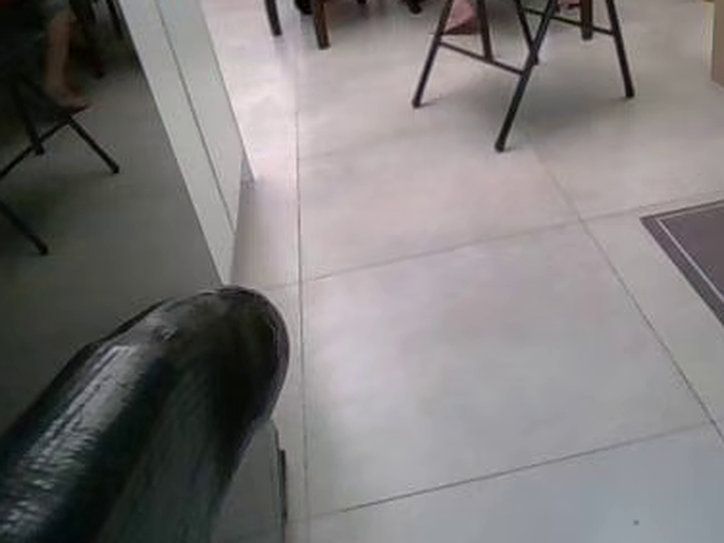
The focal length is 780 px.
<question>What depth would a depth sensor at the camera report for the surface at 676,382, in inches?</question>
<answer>Approximately 44.3 inches</answer>
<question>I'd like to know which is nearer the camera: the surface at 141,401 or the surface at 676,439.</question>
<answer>The surface at 141,401</answer>
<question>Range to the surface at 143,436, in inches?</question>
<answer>Approximately 2.7 inches</answer>
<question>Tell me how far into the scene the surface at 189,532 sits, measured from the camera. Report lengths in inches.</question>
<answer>Approximately 3.2 inches</answer>
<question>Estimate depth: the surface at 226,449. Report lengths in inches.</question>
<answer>Approximately 3.6 inches</answer>
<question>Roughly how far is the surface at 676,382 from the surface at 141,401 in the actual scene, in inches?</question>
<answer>Approximately 46.2 inches</answer>
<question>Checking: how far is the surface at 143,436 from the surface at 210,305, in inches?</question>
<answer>Approximately 1.0 inches</answer>
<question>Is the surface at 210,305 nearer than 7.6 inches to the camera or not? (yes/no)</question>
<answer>Yes</answer>
